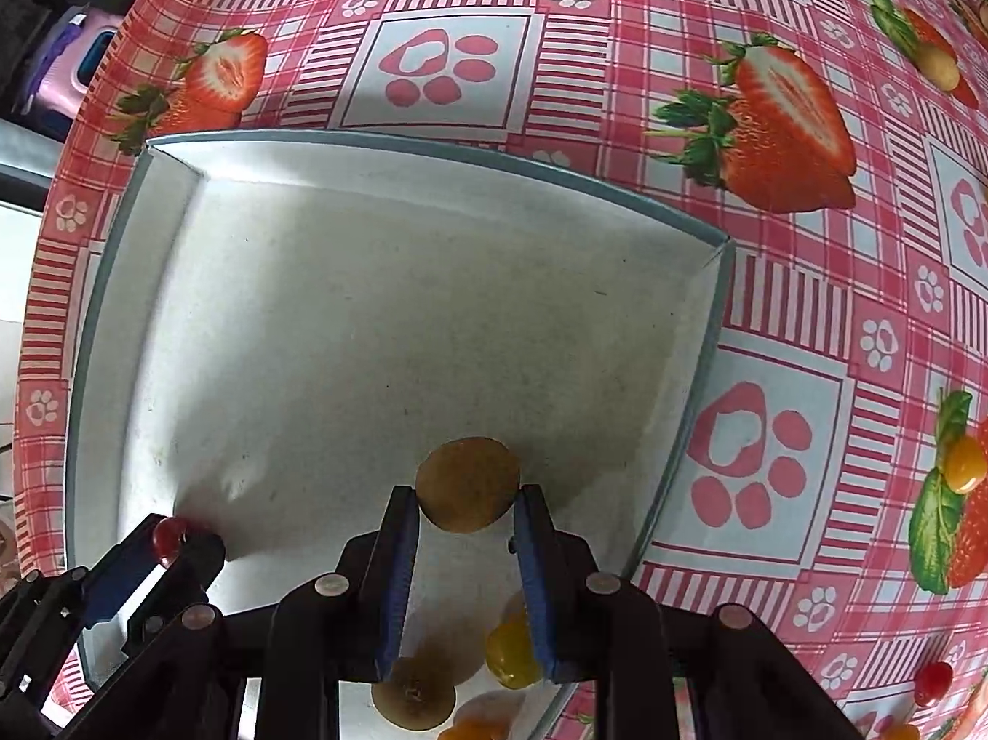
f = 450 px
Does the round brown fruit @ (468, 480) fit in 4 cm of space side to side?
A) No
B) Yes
B
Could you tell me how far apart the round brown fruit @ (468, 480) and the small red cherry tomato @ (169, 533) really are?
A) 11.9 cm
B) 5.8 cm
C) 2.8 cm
A
